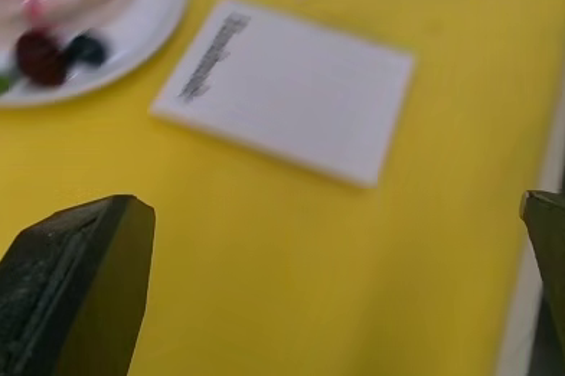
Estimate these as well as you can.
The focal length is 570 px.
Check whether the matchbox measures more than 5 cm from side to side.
yes

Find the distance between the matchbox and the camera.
Depth: 22.2 cm.

